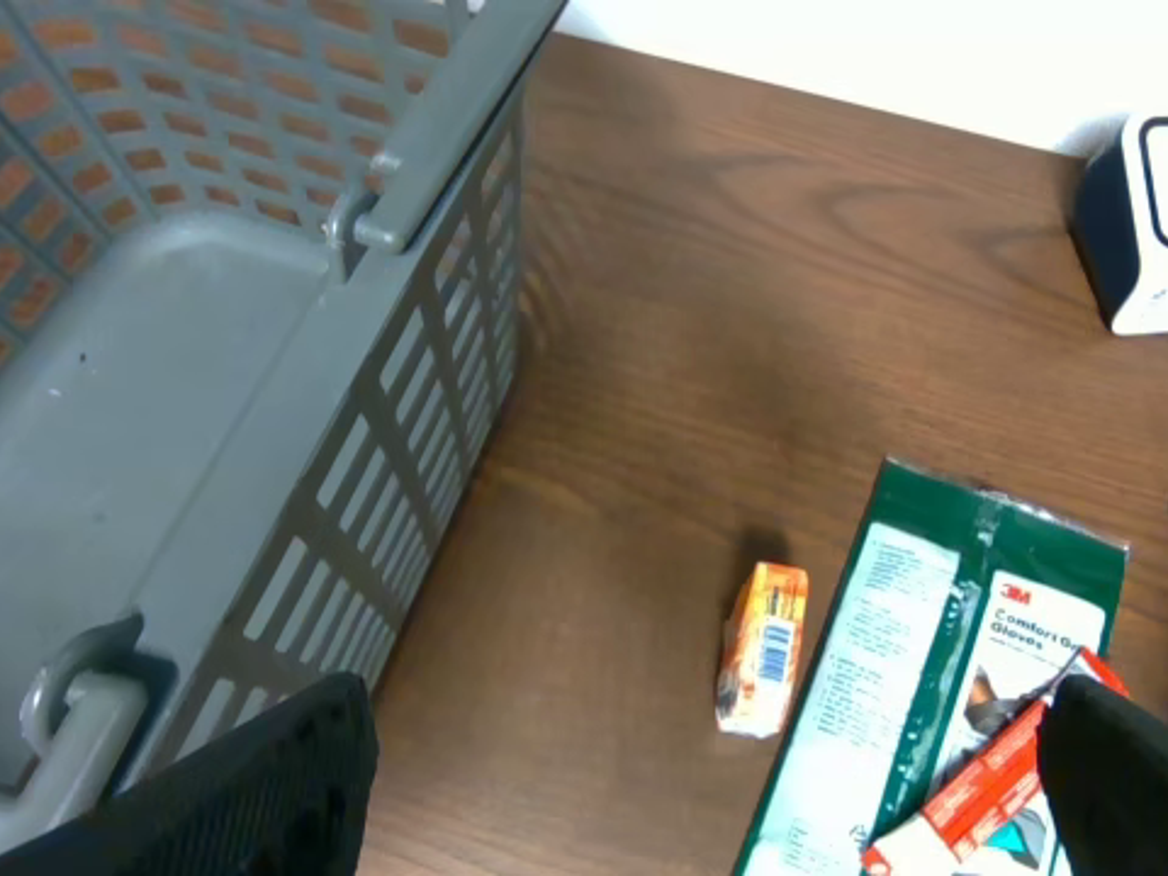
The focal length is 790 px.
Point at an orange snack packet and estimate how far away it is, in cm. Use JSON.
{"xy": [757, 670], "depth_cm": 35.5}
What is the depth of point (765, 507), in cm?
44.4
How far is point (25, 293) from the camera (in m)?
0.381
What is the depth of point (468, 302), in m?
0.276
